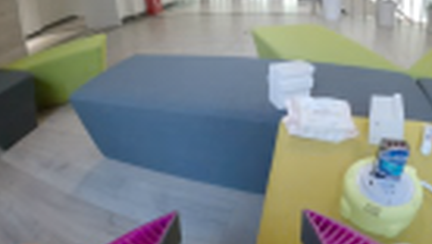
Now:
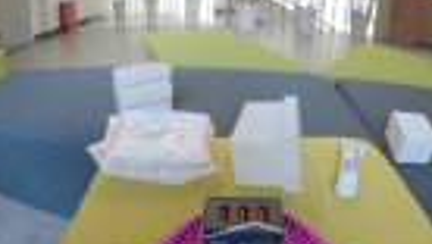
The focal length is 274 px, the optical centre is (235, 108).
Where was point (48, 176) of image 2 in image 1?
[198, 143]
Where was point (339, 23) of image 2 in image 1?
[416, 15]
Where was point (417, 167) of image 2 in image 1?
out of view
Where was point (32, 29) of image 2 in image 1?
[119, 13]
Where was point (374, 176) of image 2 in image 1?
out of view
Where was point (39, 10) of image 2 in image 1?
out of view
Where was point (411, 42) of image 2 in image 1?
out of view
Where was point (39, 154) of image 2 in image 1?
[196, 126]
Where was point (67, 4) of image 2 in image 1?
out of view
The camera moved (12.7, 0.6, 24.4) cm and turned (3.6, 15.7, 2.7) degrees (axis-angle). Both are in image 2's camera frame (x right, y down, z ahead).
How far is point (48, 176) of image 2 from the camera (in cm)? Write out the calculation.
Match in image 1: (198, 143)
Lens distortion: too large to triangulate
Depth ≈ 55.3 cm
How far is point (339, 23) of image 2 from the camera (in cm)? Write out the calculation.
Match in image 1: (416, 15)
Lens distortion: too large to triangulate
Depth ≈ 478.9 cm
